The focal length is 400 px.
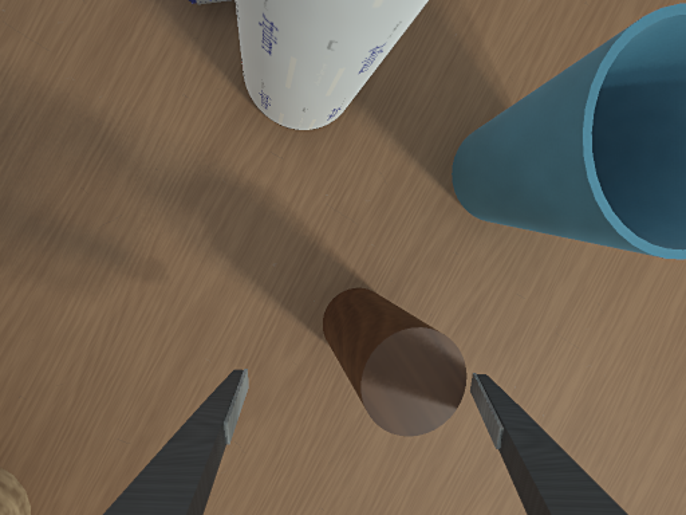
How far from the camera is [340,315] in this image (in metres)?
0.179

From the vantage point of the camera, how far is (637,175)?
0.169 m

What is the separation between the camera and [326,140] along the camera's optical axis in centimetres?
20.0

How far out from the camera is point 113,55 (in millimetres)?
178

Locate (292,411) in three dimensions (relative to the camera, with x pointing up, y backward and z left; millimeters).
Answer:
(-79, -208, 26)

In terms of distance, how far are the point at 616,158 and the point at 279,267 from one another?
0.530 feet

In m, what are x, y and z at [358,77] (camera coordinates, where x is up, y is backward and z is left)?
(0.058, -0.129, -0.005)

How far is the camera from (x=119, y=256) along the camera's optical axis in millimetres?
186

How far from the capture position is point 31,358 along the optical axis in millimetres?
182

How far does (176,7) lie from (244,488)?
0.765ft

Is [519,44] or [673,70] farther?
[519,44]

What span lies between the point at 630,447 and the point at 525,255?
0.480ft

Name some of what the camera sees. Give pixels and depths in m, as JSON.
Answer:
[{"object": "cup", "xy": [630, 148], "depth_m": 0.172}, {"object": "cylinder", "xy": [395, 362], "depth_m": 0.131}, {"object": "can", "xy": [315, 52], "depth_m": 0.106}]

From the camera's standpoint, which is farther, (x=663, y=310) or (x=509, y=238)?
(x=663, y=310)

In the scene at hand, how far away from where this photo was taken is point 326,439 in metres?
0.213

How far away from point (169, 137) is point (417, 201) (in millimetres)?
124

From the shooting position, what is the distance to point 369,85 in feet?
0.662

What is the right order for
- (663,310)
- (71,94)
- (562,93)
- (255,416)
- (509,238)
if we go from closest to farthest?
(562,93) < (71,94) < (255,416) < (509,238) < (663,310)
